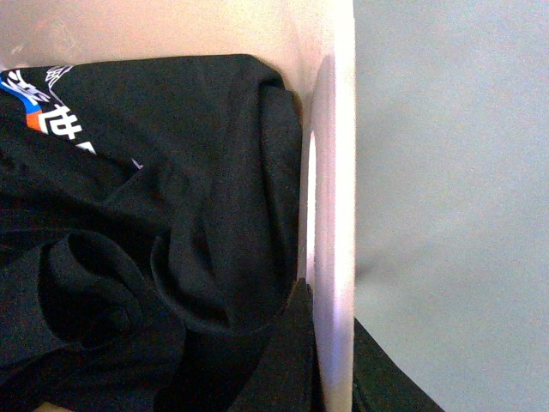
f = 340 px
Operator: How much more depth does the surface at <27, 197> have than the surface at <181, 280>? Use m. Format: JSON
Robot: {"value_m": 0.05}
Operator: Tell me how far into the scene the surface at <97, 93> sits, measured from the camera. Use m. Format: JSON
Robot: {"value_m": 0.21}
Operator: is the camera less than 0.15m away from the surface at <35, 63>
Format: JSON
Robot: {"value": false}
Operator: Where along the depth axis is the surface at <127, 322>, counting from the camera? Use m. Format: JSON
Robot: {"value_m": 0.22}
